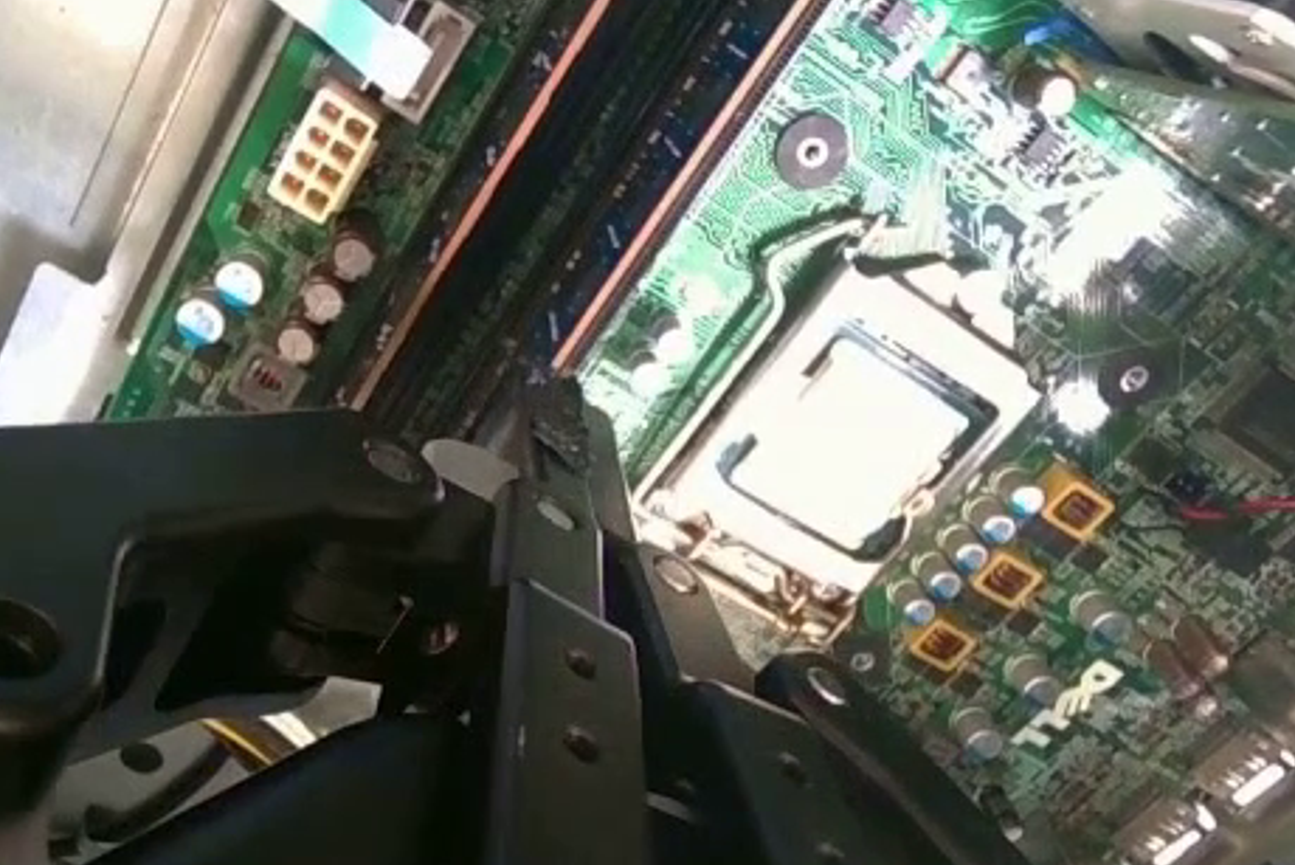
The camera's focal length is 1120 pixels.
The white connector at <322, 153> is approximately 1 cm in width.
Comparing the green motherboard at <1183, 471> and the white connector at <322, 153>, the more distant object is the green motherboard.
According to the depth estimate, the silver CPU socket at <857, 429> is 20 cm from the camera.
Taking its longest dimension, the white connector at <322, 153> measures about 2 cm.
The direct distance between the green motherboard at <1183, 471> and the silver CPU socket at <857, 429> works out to 7 cm.
